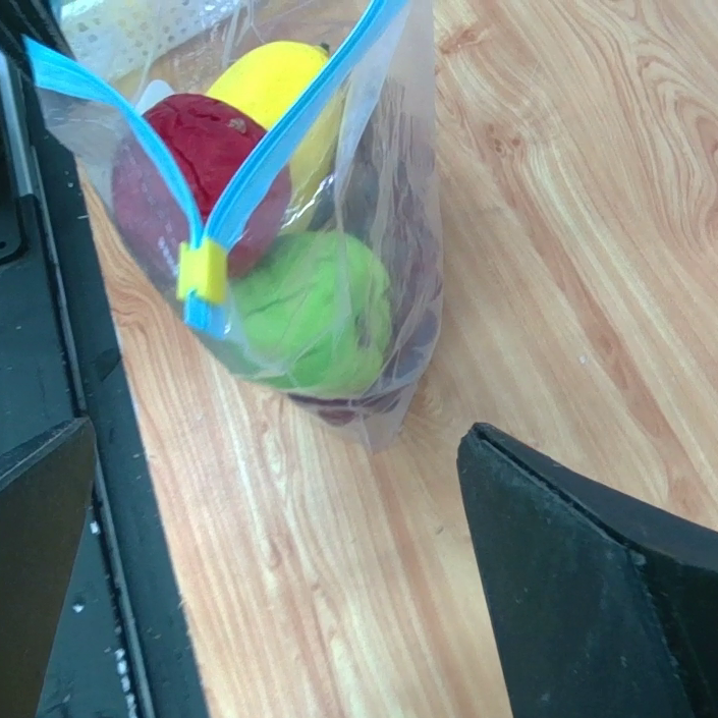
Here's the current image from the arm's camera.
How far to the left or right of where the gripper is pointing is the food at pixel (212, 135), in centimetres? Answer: left: 2.0 centimetres
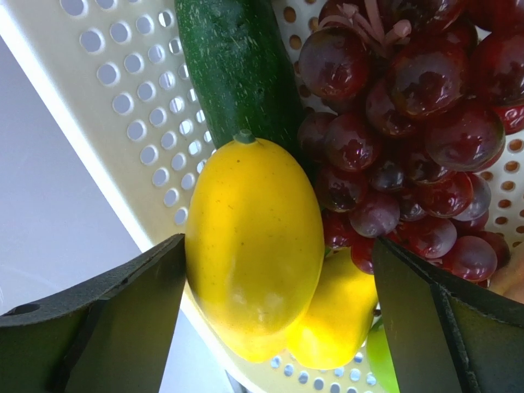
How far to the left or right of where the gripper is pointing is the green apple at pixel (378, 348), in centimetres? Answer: right: 5.6 centimetres
